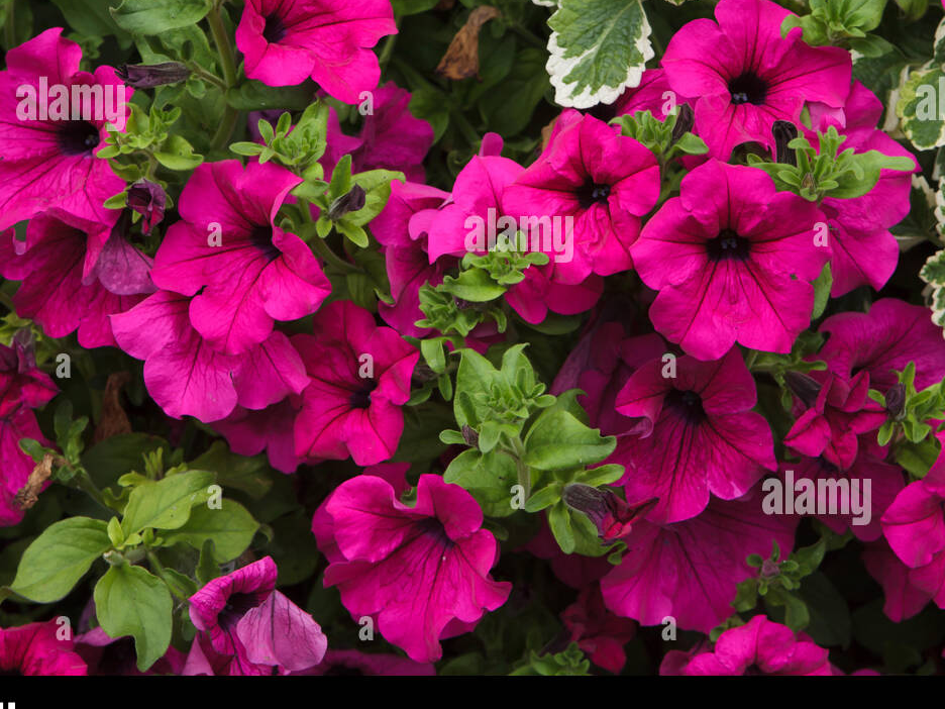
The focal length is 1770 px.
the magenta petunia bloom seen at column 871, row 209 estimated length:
6.1 cm
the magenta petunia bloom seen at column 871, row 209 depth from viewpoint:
54.4 cm
